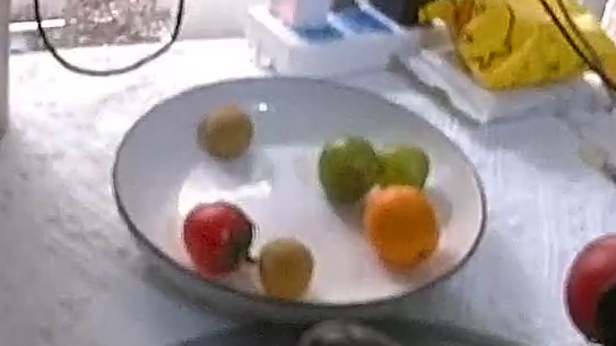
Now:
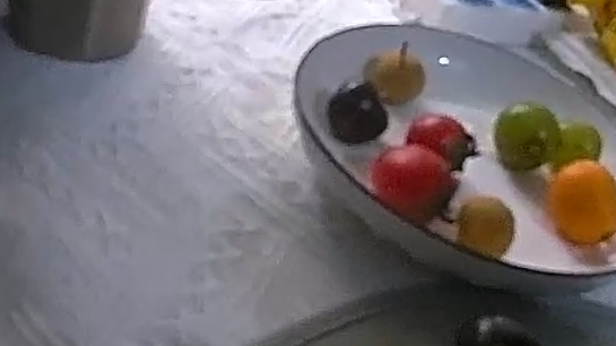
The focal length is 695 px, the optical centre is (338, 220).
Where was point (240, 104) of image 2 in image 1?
[84, 181]
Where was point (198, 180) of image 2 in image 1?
[40, 258]
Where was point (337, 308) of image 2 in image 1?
out of view
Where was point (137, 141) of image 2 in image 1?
out of view
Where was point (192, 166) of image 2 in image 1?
[36, 246]
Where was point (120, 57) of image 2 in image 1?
out of view
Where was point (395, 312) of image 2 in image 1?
out of view
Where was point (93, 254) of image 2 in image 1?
out of view
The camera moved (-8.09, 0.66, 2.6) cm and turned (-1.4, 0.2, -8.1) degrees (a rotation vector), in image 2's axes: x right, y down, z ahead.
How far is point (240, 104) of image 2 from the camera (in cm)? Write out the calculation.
In image 1: (84, 181)
Lens distortion: too large to triangulate
Depth by eye ≈ 31.1 cm
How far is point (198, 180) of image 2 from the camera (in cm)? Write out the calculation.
In image 1: (40, 258)
Lens distortion: too large to triangulate
Depth by eye ≈ 26.4 cm
